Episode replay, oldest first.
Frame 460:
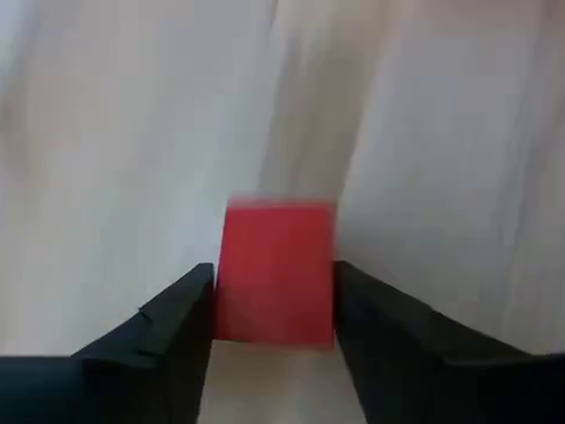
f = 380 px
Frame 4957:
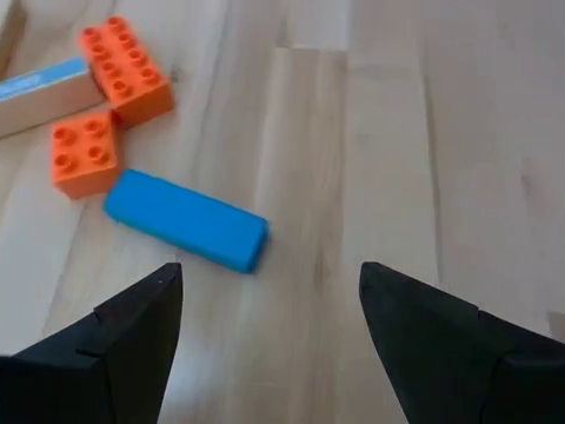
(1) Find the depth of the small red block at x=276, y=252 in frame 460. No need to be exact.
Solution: Depth: 4 inches.
